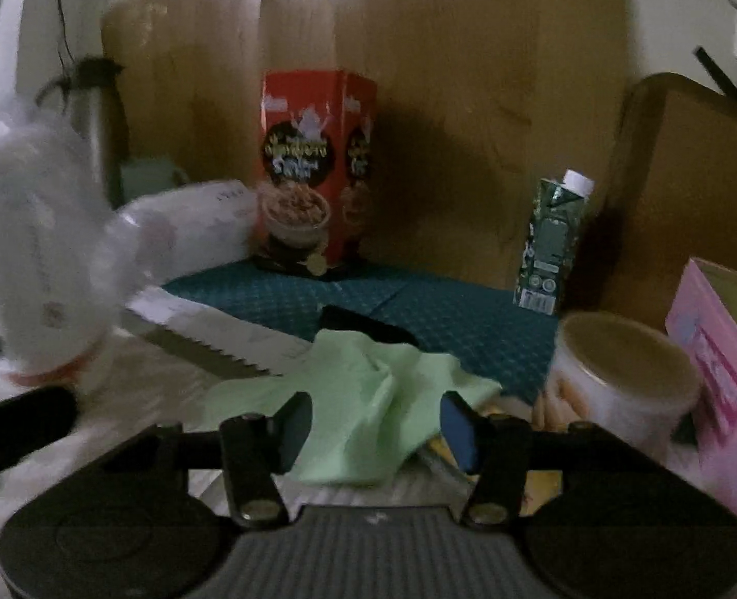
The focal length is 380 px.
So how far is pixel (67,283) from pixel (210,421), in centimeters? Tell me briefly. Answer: The real-world distance between pixel (67,283) and pixel (210,421) is approximately 11.1 cm.
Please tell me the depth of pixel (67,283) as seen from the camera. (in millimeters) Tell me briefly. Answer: The distance between the lens and pixel (67,283) is 163 mm.
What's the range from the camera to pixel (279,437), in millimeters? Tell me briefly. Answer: From the lens, pixel (279,437) is about 90 mm away.
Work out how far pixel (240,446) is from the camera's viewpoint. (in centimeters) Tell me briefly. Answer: Pixel (240,446) lies at roughly 7.7 cm from the camera.
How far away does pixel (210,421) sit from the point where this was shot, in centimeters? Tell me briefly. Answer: The camera is separated from pixel (210,421) by 17.9 cm.
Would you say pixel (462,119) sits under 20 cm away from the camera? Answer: no
